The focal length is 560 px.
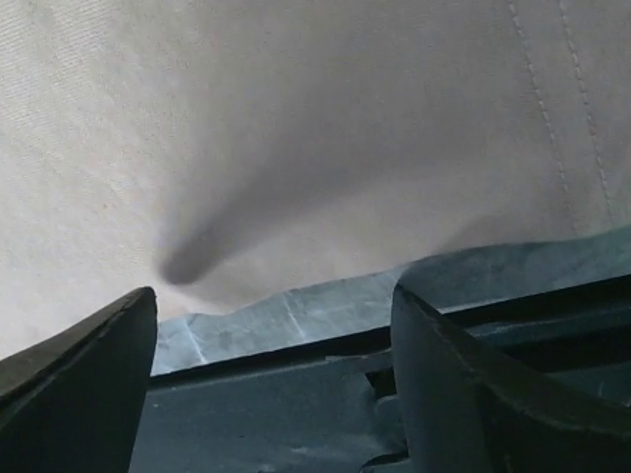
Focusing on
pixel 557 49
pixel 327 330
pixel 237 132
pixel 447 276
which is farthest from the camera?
pixel 327 330

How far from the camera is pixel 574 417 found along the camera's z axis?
6.8 centimetres

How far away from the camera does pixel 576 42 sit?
0.094 metres

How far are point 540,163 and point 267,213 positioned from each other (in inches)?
2.38

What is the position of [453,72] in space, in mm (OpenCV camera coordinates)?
(25, -29, 101)

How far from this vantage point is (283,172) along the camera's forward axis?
0.407 ft

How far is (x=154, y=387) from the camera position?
0.682ft

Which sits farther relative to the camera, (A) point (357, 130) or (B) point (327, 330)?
(B) point (327, 330)

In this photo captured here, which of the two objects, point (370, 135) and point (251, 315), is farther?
point (251, 315)

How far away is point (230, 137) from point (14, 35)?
47 millimetres

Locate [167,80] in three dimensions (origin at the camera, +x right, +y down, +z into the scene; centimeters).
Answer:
(-3.0, -3.1, 11.1)

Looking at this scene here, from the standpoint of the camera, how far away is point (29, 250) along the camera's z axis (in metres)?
0.159

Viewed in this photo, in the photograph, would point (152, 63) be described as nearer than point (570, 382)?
Yes

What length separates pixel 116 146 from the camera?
0.126 m

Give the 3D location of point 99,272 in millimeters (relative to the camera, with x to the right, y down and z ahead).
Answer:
(-63, 10, 162)

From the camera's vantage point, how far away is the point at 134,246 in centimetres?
15.1

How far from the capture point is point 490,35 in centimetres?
9.6

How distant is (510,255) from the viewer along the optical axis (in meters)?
0.132

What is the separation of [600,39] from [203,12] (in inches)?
2.67

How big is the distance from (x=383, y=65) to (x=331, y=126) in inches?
0.67

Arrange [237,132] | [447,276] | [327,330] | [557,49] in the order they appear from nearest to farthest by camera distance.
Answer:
[557,49], [237,132], [447,276], [327,330]

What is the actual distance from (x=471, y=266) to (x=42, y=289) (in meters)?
0.129

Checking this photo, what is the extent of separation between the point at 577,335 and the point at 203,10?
119mm
